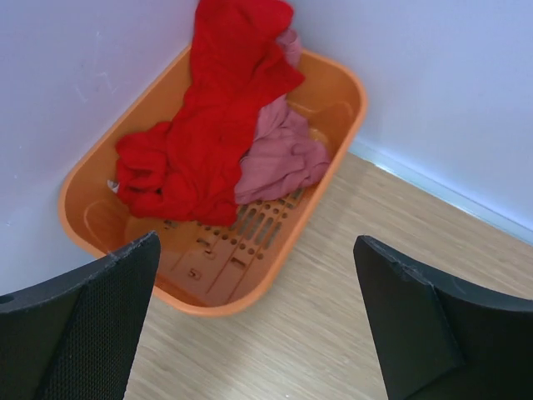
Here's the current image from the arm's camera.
Give a pixel on a bright red t-shirt, and its distance along the optical axis in inches. (200, 142), 19.6 in
Where in the image can you see the dusty rose t-shirt? (287, 154)
